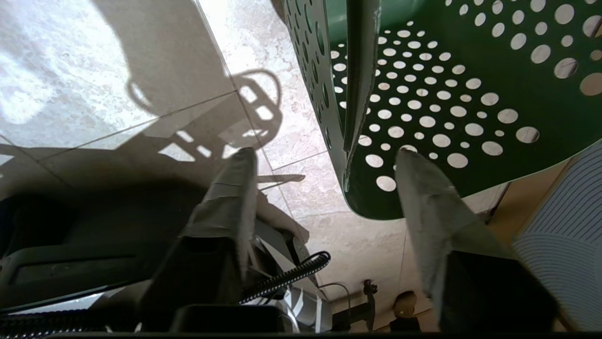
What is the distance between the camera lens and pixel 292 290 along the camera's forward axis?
61.3 centimetres

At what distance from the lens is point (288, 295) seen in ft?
1.96

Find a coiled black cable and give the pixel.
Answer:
(287, 278)

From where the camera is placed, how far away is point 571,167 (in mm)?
678

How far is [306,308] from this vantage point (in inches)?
25.32

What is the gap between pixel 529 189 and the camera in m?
0.84

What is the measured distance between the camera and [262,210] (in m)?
0.77
